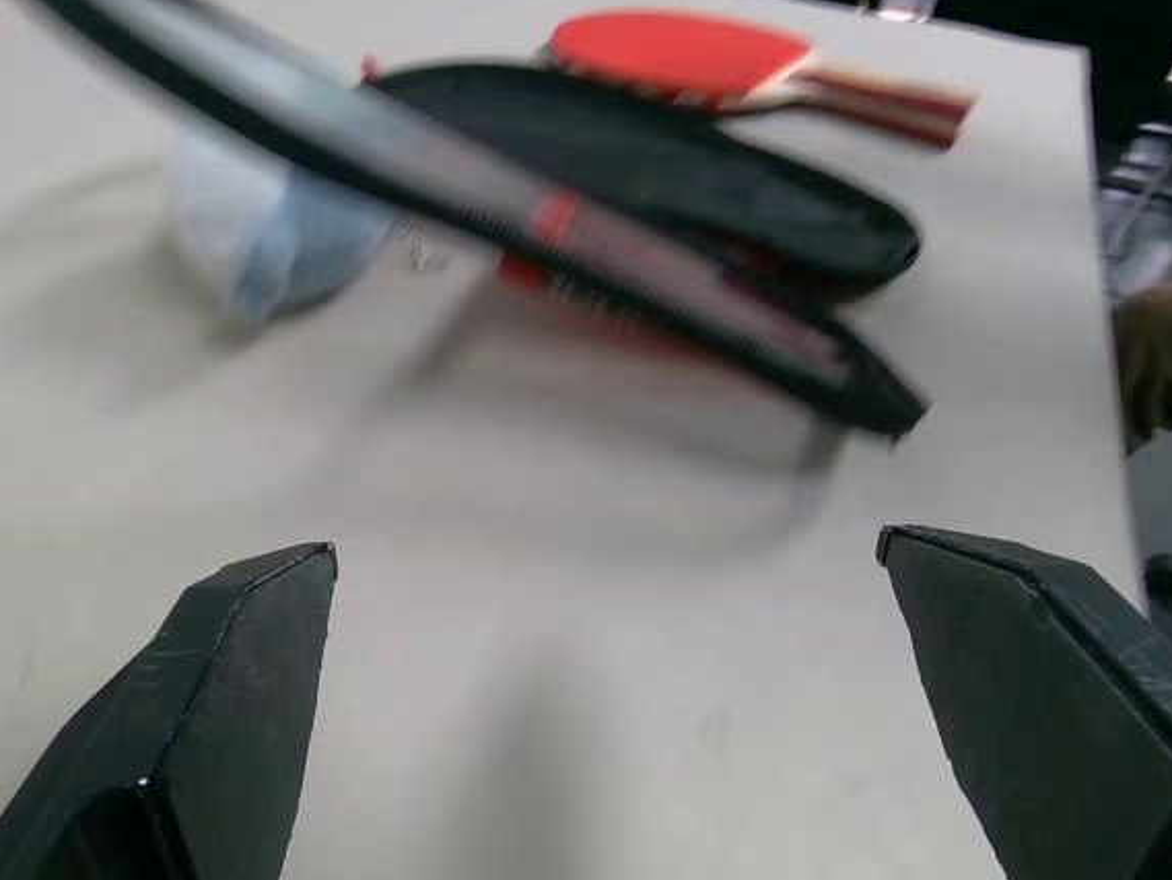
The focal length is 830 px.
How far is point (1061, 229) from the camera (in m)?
0.35
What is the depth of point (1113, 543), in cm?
20.9
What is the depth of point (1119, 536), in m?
0.21
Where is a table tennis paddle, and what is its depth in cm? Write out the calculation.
Pixel: (746, 75)
Endpoints: (552, 38), (971, 105)
Apparent span = √((971 - 552)² + (105 - 38)²) = 424 px
True span ≈ 21.9 cm
Depth = focal length × true span / apparent span = 830 × 21.9 / 424 = 42.9 cm
